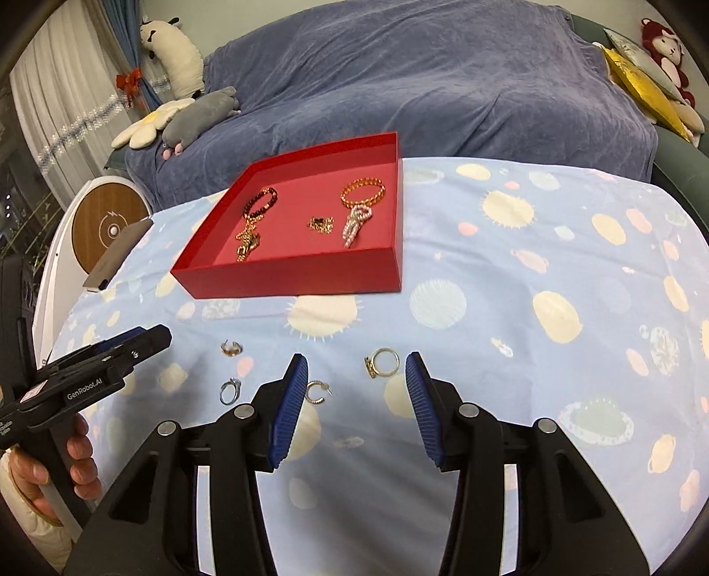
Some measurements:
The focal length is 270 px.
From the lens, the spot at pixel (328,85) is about ninety centimetres away.
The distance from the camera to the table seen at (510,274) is twenty centimetres.
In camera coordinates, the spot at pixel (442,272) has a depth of twenty-three centimetres.
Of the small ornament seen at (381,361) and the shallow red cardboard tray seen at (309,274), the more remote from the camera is the shallow red cardboard tray.
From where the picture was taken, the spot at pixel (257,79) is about one hundred five centimetres away.
